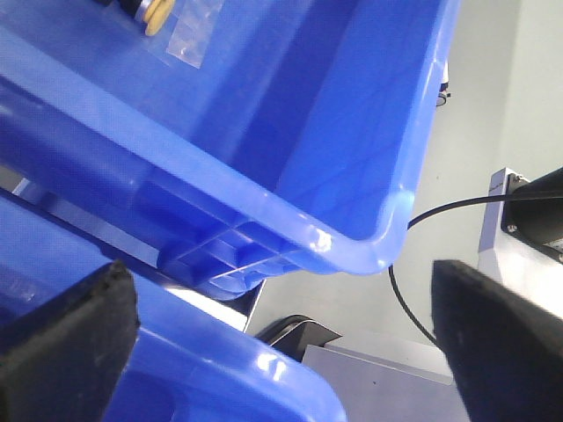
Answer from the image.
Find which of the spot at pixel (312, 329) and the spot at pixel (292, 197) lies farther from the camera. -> the spot at pixel (312, 329)
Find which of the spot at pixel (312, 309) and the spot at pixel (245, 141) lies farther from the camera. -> the spot at pixel (312, 309)
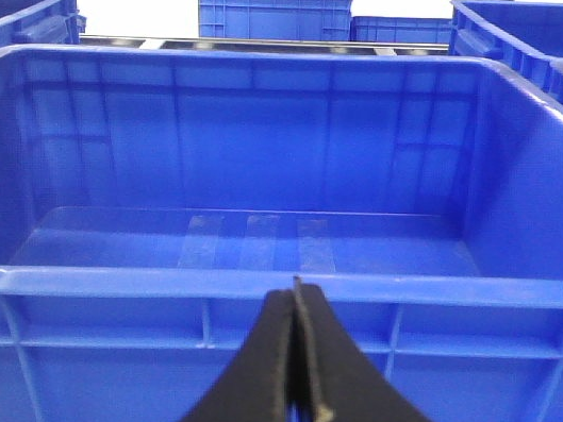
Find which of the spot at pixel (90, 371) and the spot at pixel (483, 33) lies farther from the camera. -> the spot at pixel (483, 33)
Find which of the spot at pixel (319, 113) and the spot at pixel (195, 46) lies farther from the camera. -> the spot at pixel (195, 46)
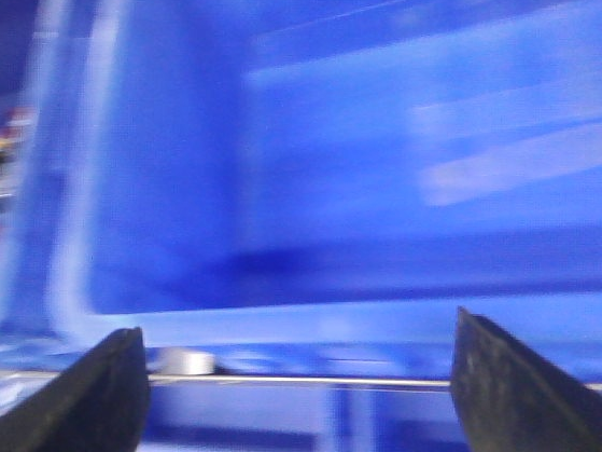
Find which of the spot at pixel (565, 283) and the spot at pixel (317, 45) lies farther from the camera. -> the spot at pixel (317, 45)
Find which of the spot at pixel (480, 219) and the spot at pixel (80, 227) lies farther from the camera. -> the spot at pixel (480, 219)
